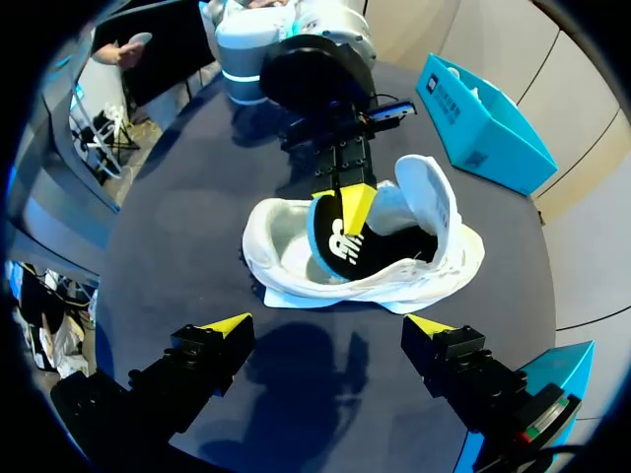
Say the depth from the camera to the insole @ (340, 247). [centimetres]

14.6 centimetres.

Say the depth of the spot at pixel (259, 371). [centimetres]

19.2 centimetres.

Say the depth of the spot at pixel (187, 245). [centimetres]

23.5 centimetres.

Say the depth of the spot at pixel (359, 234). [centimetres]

16.7 centimetres.

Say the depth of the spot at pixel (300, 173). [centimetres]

29.3 centimetres.

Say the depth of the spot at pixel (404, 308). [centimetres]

21.7 centimetres.

